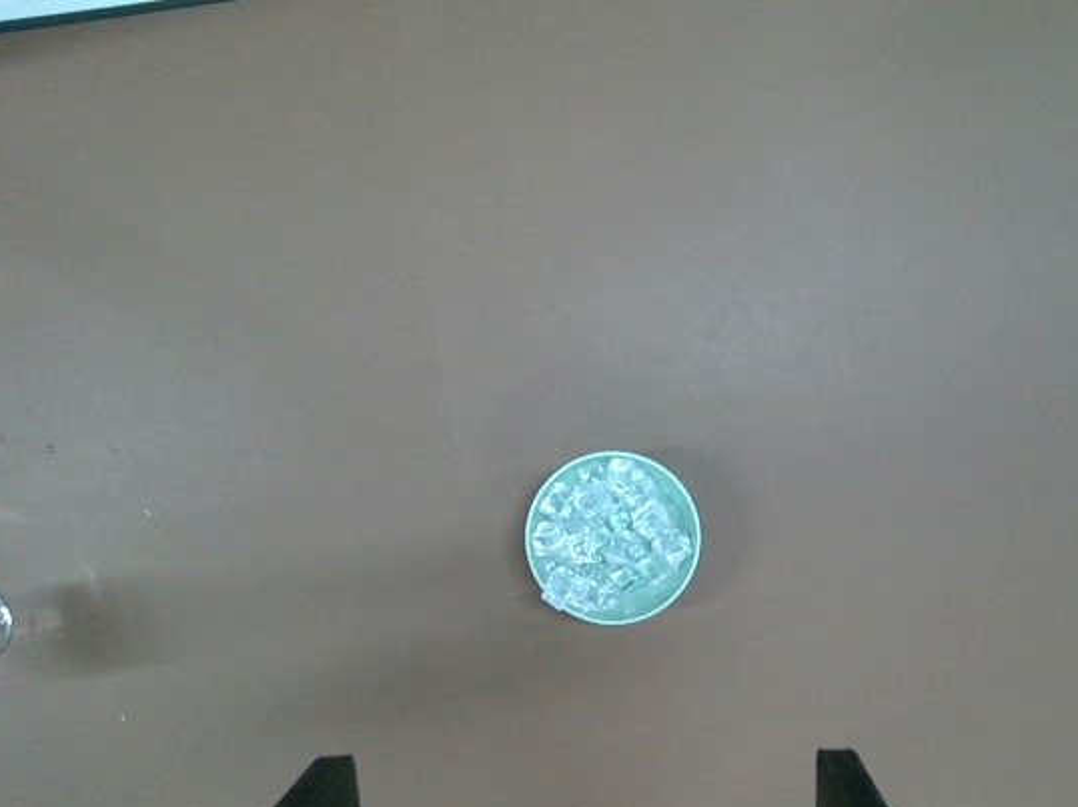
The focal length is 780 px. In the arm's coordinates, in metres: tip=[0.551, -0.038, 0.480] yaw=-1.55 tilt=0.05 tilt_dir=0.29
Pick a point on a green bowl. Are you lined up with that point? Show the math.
Green bowl: pixel (646, 601)
Spot straight below the gripper: (627, 518)
Error right in the picture ≈ 0.014 m
Error up in the picture ≈ -0.065 m
Picture right, in the arm's axes = (cos(yaw), sin(yaw)) = (cos(-1.55), sin(-1.55)) = (0.021, -1.000)
Picture up, in the arm's axes = (-sin(yaw), cos(yaw)) = (1.000, 0.021)
Move = error right × picture right + error up × picture up = 0.014 × (0.021, -1.000) + (-0.065) × (1.000, 0.021) = (-0.065, -0.015) m
Target = tip + move = (0.551, -0.038) + (-0.065, -0.015) = (0.486, -0.053) m
Distance to move = √((-0.065)² + (-0.015)²) = 0.067 m
Lined up (within 0.02 m)? 0.067 ≥ 0.02, so no
